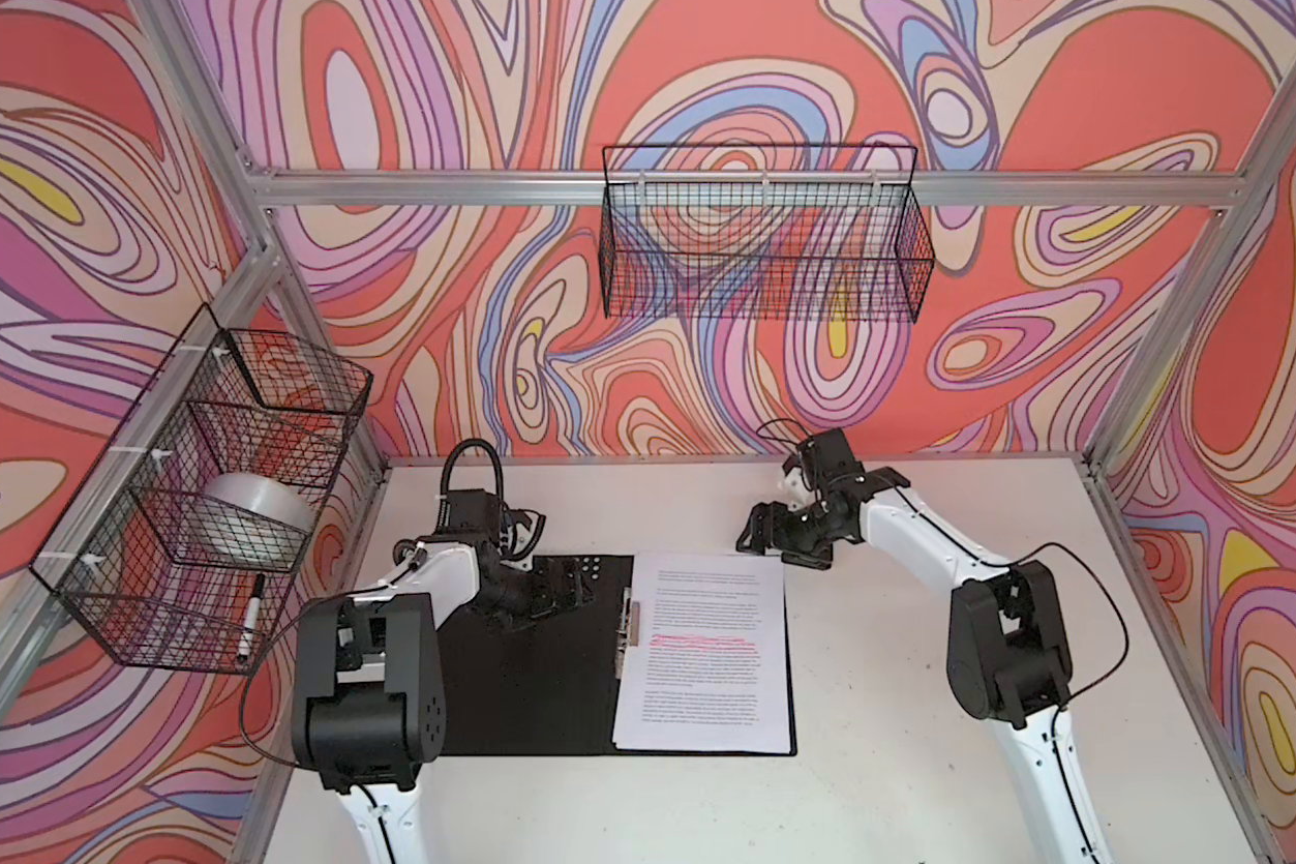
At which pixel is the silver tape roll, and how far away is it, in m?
(261, 519), 0.713 m
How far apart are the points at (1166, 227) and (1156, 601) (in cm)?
52.5
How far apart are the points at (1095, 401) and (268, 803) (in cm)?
130.5
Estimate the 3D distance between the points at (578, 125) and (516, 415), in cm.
45.4
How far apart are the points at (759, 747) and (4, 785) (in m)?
0.706
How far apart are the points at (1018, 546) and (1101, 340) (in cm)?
32.8
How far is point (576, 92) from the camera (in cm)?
87.0
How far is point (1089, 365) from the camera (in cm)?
115.9
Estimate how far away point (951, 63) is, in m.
0.858
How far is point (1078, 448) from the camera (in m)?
1.294
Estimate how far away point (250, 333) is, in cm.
82.9
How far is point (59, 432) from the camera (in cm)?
66.4
